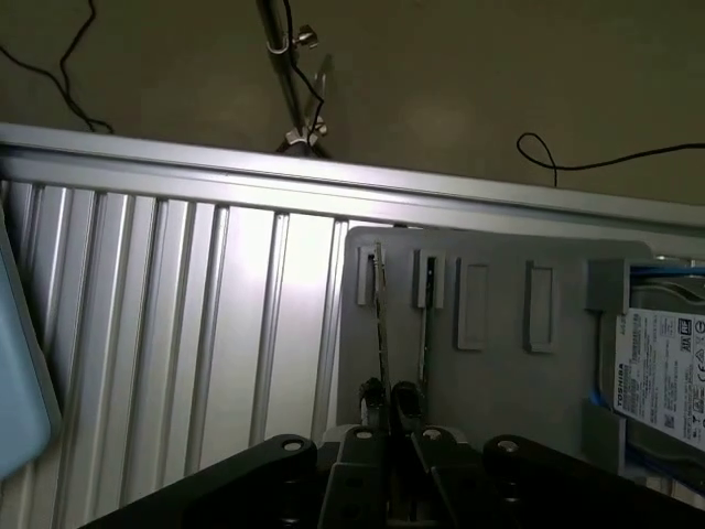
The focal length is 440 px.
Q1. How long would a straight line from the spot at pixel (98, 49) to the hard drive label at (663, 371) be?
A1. 143.3 centimetres

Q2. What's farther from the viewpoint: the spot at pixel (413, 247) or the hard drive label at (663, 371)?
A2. the spot at pixel (413, 247)

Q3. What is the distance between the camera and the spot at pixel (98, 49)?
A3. 116.9 centimetres

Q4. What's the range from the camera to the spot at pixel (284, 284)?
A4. 28.5 centimetres

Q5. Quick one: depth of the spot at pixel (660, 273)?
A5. 23.7 centimetres

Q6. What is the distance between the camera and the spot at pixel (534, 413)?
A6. 27.8 centimetres

